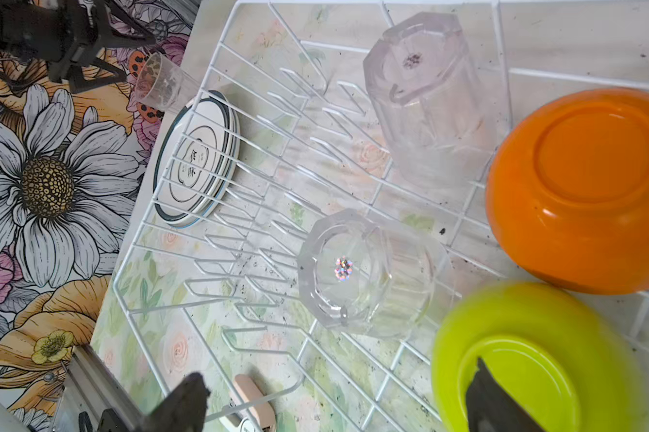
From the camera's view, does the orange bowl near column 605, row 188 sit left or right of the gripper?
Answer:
right
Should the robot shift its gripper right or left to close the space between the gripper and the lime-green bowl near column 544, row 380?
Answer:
right
